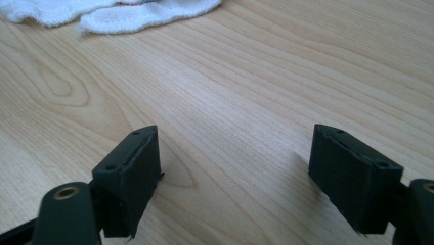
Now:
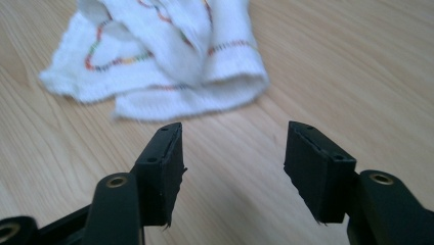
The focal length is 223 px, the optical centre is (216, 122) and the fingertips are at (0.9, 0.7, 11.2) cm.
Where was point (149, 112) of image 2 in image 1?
[117, 25]
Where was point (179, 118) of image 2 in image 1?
[147, 27]
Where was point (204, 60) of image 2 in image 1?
out of view
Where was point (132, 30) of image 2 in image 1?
out of view
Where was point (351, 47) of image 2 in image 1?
out of view
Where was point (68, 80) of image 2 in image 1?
[27, 3]
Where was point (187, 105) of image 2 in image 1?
[155, 15]
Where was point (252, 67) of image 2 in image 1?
out of view
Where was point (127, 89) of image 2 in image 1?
[91, 8]
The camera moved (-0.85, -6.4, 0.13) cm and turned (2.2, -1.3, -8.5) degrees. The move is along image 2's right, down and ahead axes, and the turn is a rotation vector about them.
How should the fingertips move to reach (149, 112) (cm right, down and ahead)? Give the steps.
In image 1: (117, 25)
Lens distortion: small
Without the rotation = (117, 25) rotated by (-2.2, 1.3, 8.5) degrees = (139, 23)
Shift in y = 23 - 112 = -89 px
Pixels from centre = 23 - 122 = -99 px
Depth = (focal length × move down - pixels from centre × move ahead) / shift = (223 × (-6.4) - (-99) × 0.13) / (-89) = (-1427.2 - (-12.87)) / (-89) = -1414.33 / (-89) = 15.9 cm
Right of the camera = (x - centre x) × depth / focal length = (149 - 216) × 15.9 / 223 = -4.8 cm
Down from the camera = (y - centre y) × depth / focal length = (112 - 122) × 15.9 / 223 = -0.7 cm
From the fingertips = (right, down, depth) - fingertips = (-4.8, -0.7, 15.9) - (0.9, 0.7, 11.2) = (-5.7, -1.4, 4.7) cm
Between the fingers? no
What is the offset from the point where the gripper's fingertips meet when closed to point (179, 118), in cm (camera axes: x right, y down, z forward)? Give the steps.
In image 1: (147, 27)
Lens distortion: small
Without the rotation = (147, 27) rotated by (-2.2, 1.3, 8.5) degrees = (167, 29)
Shift in y = 29 - 118 = -89 px
Pixels from centre = 29 - 122 = -93 px
Depth = (focal length × move down - pixels from centre × move ahead) / shift = (223 × (-6.4) - (-93) × 0.13) / (-89) = (-1427.2 - (-12.09)) / (-89) = -1415.11 / (-89) = 15.9 cm
Right of the camera = (x - centre x) × depth / focal length = (179 - 216) × 15.9 / 223 = -2.6 cm
Down from the camera = (y - centre y) × depth / focal length = (118 - 122) × 15.9 / 223 = -0.3 cm
From the fingertips = (right, down, depth) - fingertips = (-2.6, -0.3, 15.9) - (0.9, 0.7, 11.2) = (-3.5, -1.0, 4.7) cm
Between the fingers? no
